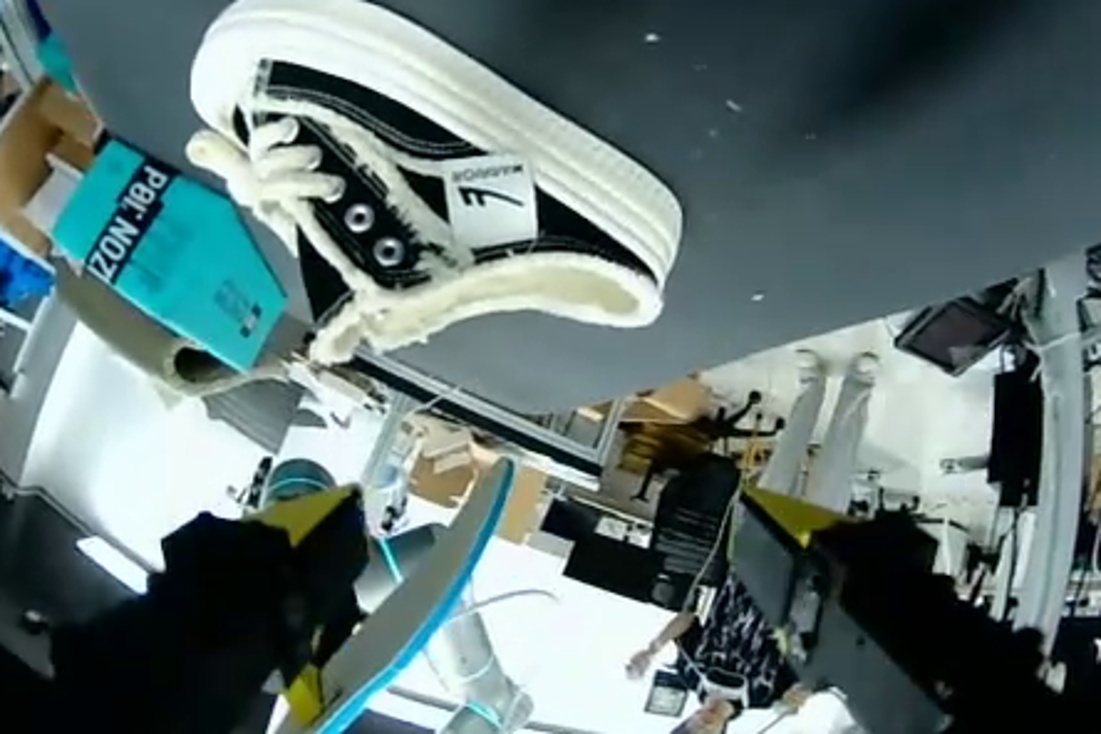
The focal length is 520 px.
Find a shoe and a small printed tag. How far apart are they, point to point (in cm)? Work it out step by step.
Shoe: at (435, 197), depth ≈ 19.6 cm
Small printed tag: at (494, 184), depth ≈ 19.6 cm
Difference across the image ≈ 2.4 cm
Depth difference = 19.6 − 19.6 = 0.0 cm
Total distance = √(difference across the image² + depth difference²) = √(2.4² + 0.0²) = 2.4 cm
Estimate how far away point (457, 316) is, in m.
0.26
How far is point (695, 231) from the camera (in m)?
0.25
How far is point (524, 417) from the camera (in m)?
1.51
